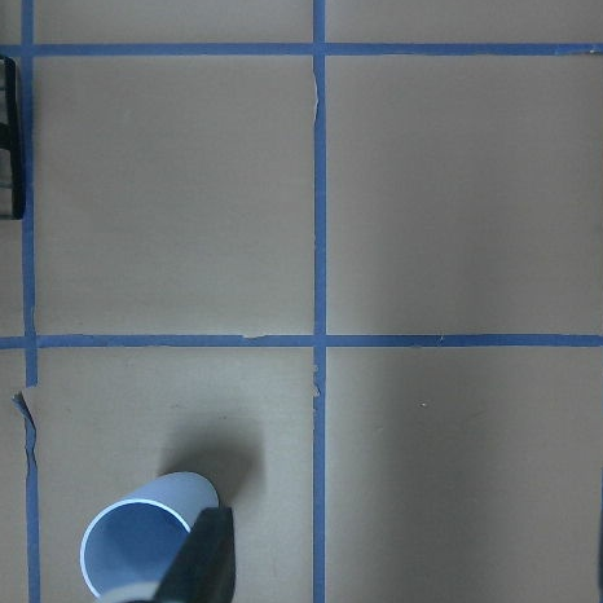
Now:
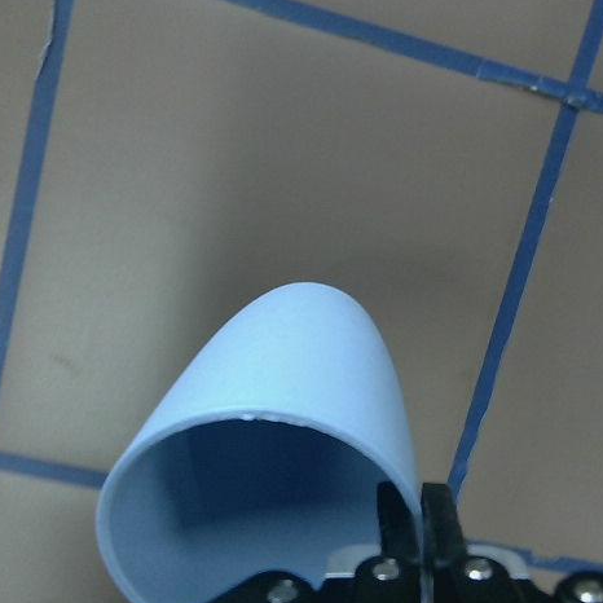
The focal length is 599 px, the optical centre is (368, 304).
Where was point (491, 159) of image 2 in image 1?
[577, 97]
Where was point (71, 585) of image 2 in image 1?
[389, 412]
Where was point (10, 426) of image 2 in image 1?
[337, 317]
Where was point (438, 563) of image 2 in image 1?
on the gripper
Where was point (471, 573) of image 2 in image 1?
on the gripper
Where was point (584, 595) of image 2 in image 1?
on the gripper
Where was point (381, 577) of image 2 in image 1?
on the gripper
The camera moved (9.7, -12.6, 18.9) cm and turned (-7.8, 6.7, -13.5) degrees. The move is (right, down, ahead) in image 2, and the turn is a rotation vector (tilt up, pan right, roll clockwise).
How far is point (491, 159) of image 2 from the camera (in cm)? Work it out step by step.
In image 1: (577, 97)
Lens distortion: small
Without the rotation = (577, 97) rotated by (7.8, -6.7, 13.5) degrees = (562, 60)
Disparity in y = 60 - 159 = -99 px
Pixels from centre = 60 - 304 = -244 px
Depth = (focal length * move down - pixels from centre * move ahead) / disparity = (599 * (-12.6) - (-244) * 18.9) / (-99) = (-7547.4 - (-4611.6)) / (-99) = -2935.8 / (-99) = 29.7 cm
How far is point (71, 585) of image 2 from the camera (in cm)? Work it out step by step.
In image 1: (389, 412)
Lens distortion: small
Without the rotation = (389, 412) rotated by (7.8, -6.7, 13.5) degrees = (304, 324)
Disparity in y = 324 - 585 = -261 px
Pixels from centre = 324 - 304 = 20 px
Depth = (focal length * move down - pixels from centre * move ahead) / disparity = (599 * (-12.6) - 20 * 18.9) / (-261) = (-7547.4 - 378) / (-261) = -7925.4 / (-261) = 30.4 cm
